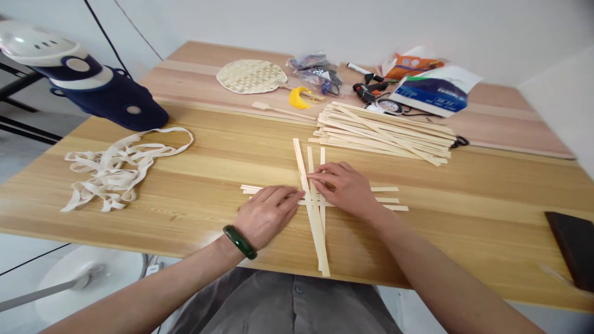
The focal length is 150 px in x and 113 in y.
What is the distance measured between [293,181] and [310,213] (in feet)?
0.282

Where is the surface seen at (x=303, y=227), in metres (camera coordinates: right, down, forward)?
(0.014, 0.137, 0.255)

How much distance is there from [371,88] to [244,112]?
1.272 ft

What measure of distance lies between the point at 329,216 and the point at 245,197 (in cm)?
16.2

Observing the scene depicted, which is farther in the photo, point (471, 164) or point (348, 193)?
point (471, 164)

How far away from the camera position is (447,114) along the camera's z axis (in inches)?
16.20

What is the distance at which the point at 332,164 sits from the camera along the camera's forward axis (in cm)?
27.0

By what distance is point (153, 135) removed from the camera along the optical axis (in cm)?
32.6

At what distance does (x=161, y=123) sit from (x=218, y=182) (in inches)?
9.00

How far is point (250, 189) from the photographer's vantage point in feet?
0.911

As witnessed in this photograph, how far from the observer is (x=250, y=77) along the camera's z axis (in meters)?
0.443

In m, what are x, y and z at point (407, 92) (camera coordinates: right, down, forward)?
(0.306, -0.273, 0.400)

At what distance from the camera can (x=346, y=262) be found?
0.765 feet

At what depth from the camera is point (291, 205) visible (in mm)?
228

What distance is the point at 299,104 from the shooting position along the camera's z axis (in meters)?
0.402

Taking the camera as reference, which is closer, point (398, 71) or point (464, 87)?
point (464, 87)

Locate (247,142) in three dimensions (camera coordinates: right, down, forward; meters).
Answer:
(-0.110, -0.076, 0.337)

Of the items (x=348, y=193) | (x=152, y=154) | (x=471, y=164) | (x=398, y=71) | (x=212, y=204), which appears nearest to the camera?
(x=348, y=193)

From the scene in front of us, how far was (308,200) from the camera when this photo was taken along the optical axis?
0.904 feet

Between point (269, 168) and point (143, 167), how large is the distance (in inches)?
9.58

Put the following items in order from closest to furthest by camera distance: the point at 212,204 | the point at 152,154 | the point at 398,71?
1. the point at 212,204
2. the point at 152,154
3. the point at 398,71

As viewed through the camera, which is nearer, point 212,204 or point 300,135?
point 212,204

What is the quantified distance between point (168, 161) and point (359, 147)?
418mm
